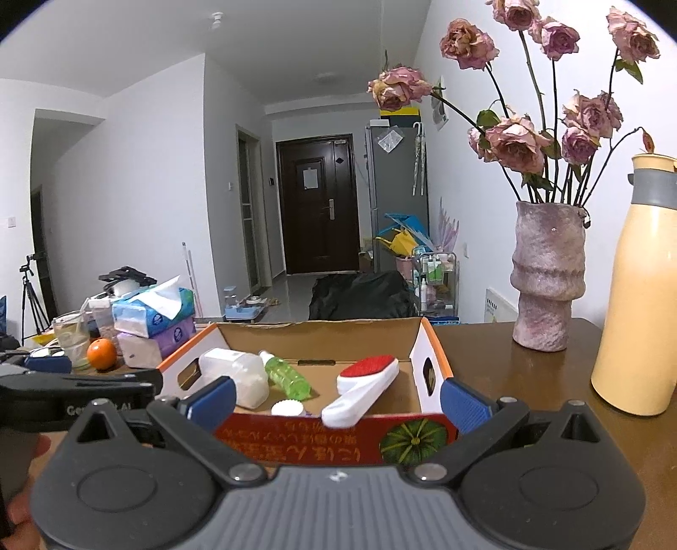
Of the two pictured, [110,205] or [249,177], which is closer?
[110,205]

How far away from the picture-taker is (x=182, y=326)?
1.779 feet

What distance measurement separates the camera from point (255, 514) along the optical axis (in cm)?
4.3

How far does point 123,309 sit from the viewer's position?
45.2cm

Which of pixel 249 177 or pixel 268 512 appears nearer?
pixel 268 512

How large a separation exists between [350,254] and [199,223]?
8.585 ft

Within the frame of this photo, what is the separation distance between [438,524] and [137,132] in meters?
3.54

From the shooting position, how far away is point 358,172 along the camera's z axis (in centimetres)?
438.1

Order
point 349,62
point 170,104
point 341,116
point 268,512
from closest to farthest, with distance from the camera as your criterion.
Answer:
1. point 268,512
2. point 170,104
3. point 349,62
4. point 341,116

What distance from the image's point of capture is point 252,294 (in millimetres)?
3746

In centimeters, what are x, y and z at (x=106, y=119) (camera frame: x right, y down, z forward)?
(-256.1, -204.4, 227.2)

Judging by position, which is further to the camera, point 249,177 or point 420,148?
point 249,177

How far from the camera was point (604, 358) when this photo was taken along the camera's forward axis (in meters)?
0.30

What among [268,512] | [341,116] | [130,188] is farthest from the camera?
[341,116]

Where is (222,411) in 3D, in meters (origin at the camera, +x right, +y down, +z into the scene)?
(-0.045, 0.041, 0.111)

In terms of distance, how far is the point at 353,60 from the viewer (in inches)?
107.45

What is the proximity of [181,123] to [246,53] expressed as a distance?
0.99 m

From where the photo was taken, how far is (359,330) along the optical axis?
0.46 metres

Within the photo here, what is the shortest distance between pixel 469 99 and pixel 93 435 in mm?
1821

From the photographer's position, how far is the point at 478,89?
1134mm

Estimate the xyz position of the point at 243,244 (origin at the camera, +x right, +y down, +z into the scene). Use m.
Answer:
(-1.099, -0.693, 3.431)

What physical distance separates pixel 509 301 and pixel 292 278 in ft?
12.38

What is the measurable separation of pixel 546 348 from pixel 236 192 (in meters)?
3.39
